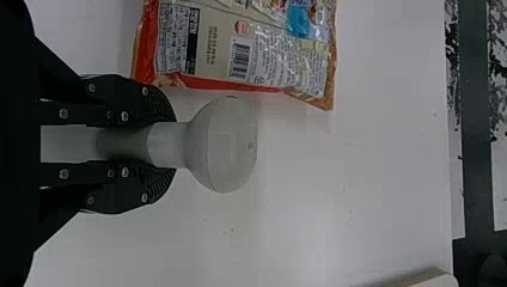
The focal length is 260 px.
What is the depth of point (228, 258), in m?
0.28
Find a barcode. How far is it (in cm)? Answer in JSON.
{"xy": [239, 57], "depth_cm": 24.5}
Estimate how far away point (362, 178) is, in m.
0.36
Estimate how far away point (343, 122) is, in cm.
34.9
